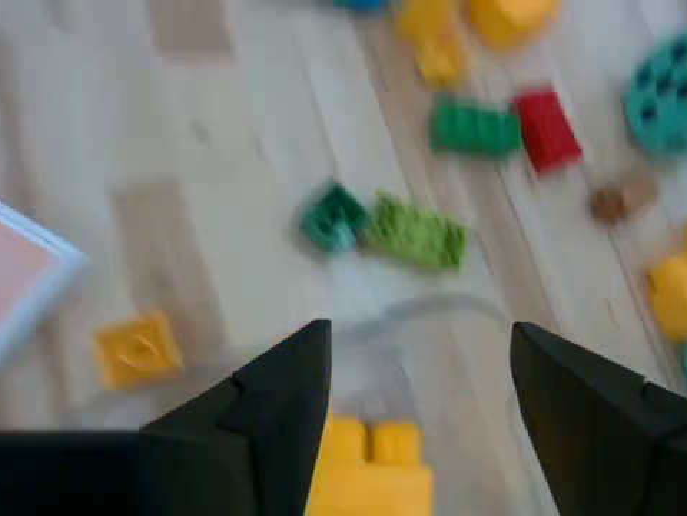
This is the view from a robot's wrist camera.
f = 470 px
Depth reading at the card? A rough figure will do.

22 cm

From fingertips to the yellow brick near <139, 359>, what's the distance? A rough figure will do.

17 cm

How far left or right should I steer the arm to line up with the card? A rough figure will do.

Left 19 cm

